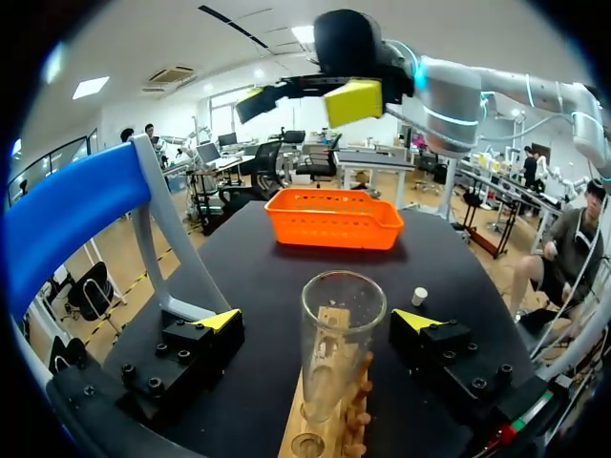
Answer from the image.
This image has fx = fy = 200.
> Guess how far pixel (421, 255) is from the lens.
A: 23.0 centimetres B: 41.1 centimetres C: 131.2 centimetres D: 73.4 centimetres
B: 41.1 centimetres
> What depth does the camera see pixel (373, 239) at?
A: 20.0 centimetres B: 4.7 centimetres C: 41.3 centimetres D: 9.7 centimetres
C: 41.3 centimetres
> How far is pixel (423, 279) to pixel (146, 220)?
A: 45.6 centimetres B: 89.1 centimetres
A: 45.6 centimetres
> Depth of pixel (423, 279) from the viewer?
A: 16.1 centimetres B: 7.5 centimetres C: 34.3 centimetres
C: 34.3 centimetres
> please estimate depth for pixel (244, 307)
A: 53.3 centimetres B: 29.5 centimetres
B: 29.5 centimetres
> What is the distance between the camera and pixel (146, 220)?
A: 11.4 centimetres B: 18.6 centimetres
B: 18.6 centimetres
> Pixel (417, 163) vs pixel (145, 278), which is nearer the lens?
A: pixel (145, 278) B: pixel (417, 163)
A: pixel (145, 278)
